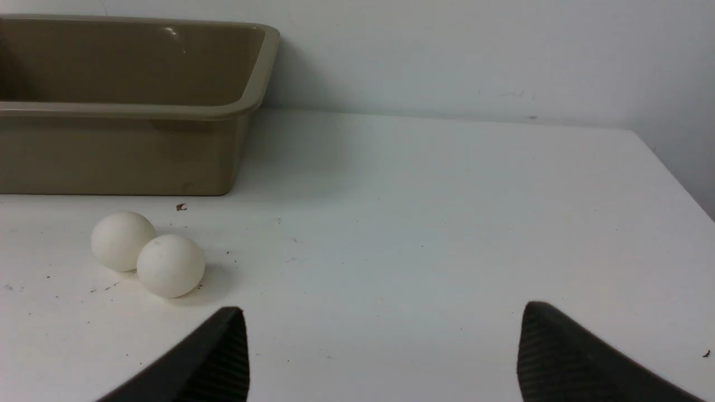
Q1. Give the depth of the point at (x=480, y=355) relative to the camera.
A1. 31 centimetres

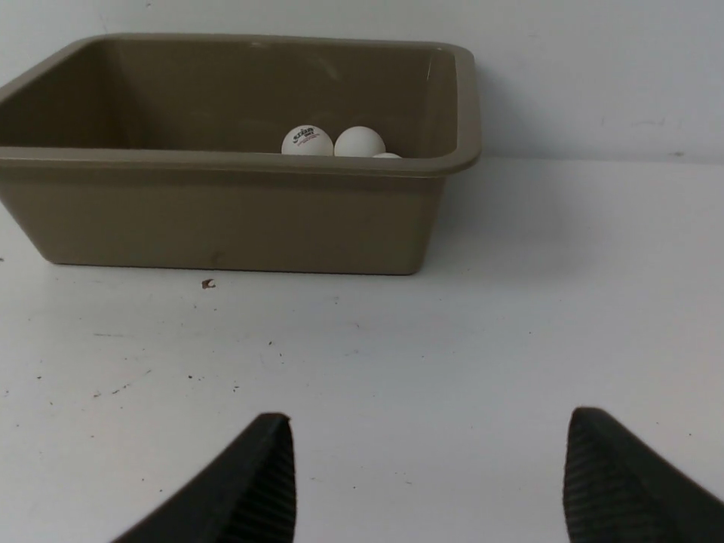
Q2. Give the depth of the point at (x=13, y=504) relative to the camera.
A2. 30 centimetres

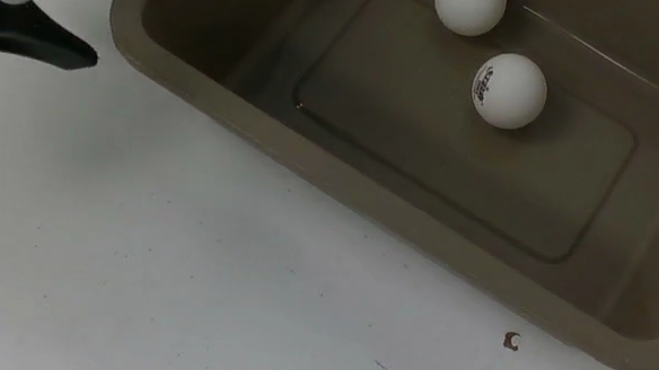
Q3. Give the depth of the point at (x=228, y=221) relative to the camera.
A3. 54 centimetres

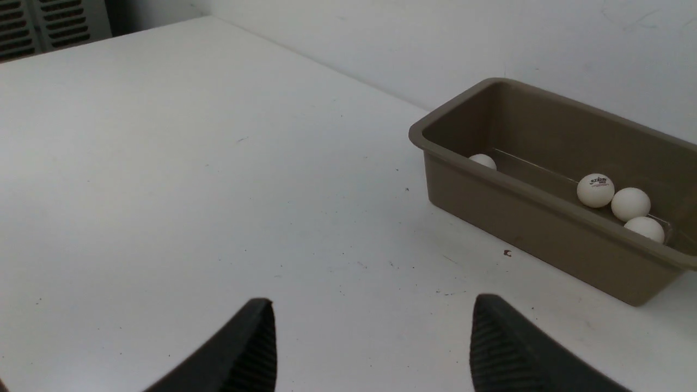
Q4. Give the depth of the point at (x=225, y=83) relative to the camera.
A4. 78 centimetres

